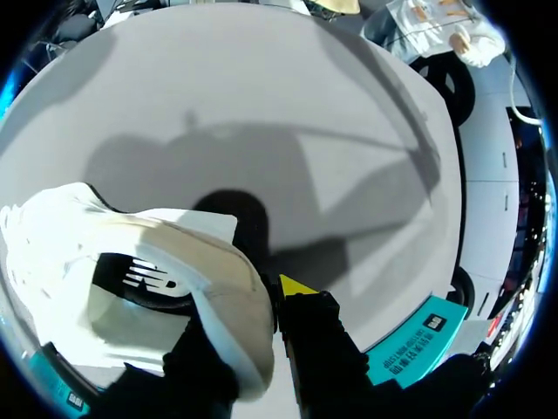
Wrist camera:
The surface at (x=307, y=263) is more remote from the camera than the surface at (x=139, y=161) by 2.2 inches.
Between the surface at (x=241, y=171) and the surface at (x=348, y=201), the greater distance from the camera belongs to the surface at (x=348, y=201).
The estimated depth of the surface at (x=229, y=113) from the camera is 6.0 inches.
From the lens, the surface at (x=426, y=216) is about 10.7 inches away.
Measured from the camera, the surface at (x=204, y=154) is 5.8 inches away.
